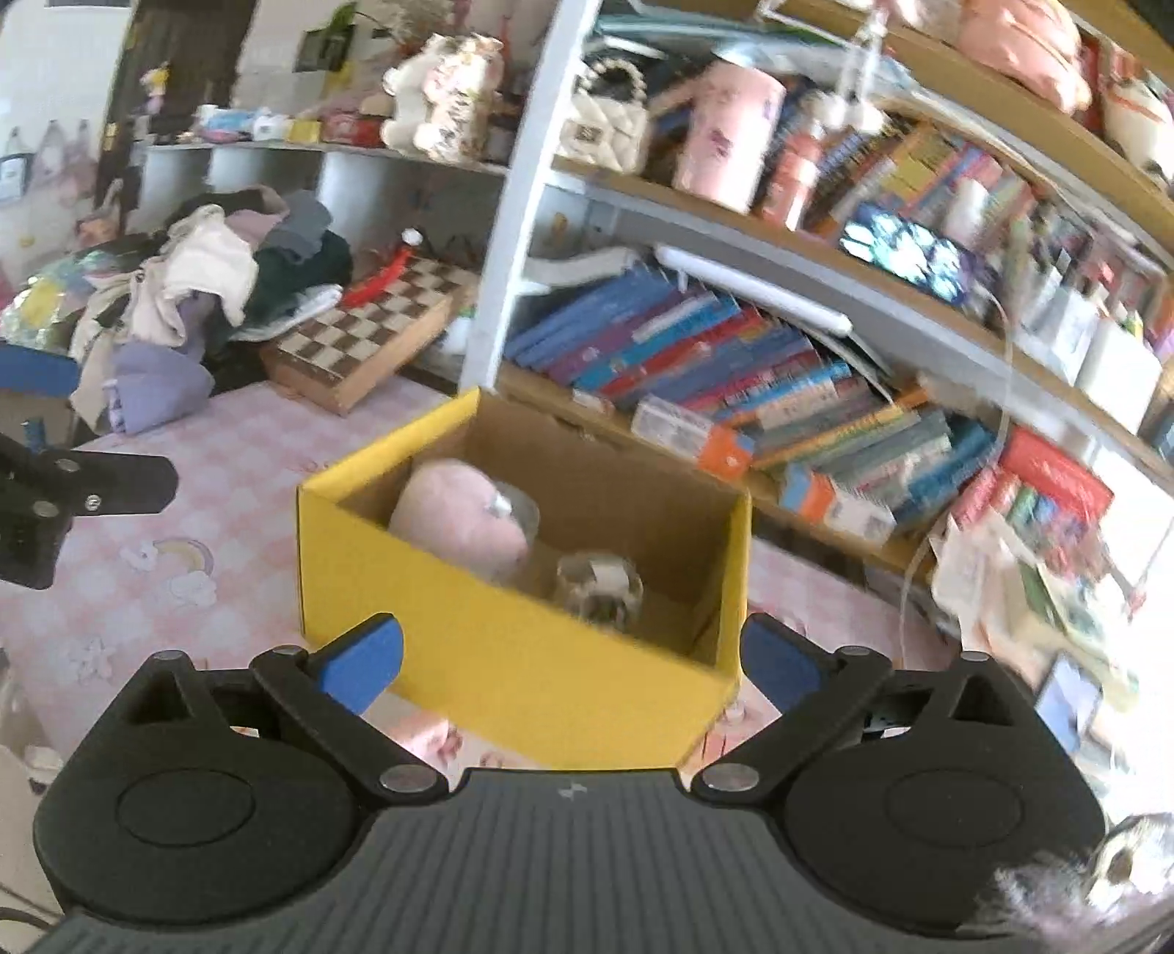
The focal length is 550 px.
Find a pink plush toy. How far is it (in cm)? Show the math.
Position in the image: (450, 511)
Edges: (405, 487), (529, 549)
Apparent span = √((529 − 405)² + (549 − 487)²) = 139 px
Physical span ≈ 8.6 cm
Depth = focal length × physical span ÷ apparent span = 550 × 8.6 ÷ 139 = 34.0 cm
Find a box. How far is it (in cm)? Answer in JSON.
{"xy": [560, 690], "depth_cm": 25.8}
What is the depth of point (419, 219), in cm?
95.8
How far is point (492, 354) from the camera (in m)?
0.672
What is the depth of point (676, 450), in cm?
64.6
